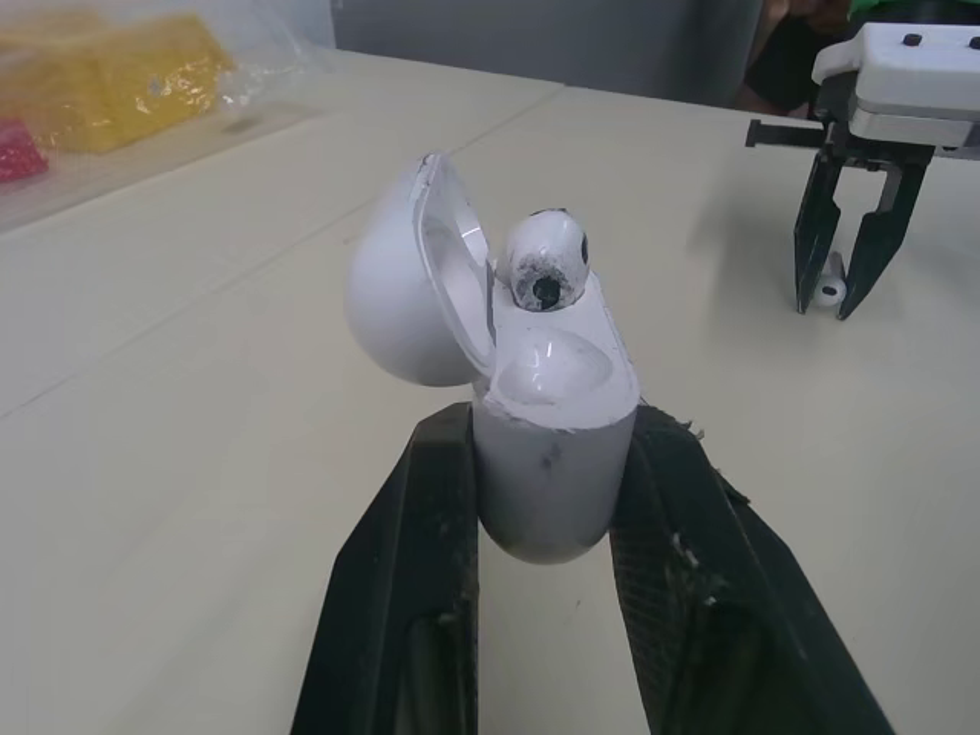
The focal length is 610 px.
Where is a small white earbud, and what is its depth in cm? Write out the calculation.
Position in the image: (548, 244)
Edge pixels: (507, 261), (587, 261)
Size in the image = 587 - 507 = 80 px
Real size ≈ 1.1 cm
Distance from the camera = focal length · real size / size in the image = 610 · 1.1 / 80 = 8.4 cm
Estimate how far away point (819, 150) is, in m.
0.265
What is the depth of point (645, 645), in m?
0.070
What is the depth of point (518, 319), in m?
0.079
